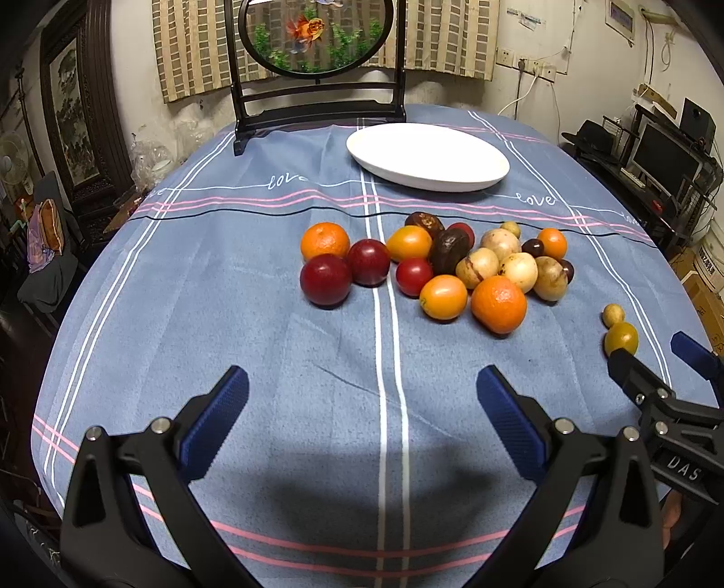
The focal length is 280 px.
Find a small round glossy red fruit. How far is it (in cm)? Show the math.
Position in the image: (325, 278)
Opposite edges: (317, 305), (333, 255)
Apparent size = sqrt((333 - 317)**2 + (305 - 255)**2) = 52 px
True size ~ 4.1 cm
Depth = focal length * true size / apparent size = 280 * 4.1 / 52 = 22.1 cm
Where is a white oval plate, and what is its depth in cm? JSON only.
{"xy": [433, 158], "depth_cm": 41.4}
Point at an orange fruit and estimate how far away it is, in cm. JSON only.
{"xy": [498, 303], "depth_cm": 18.3}
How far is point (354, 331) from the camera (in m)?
0.210
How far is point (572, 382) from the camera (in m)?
0.166
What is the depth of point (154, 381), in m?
0.173
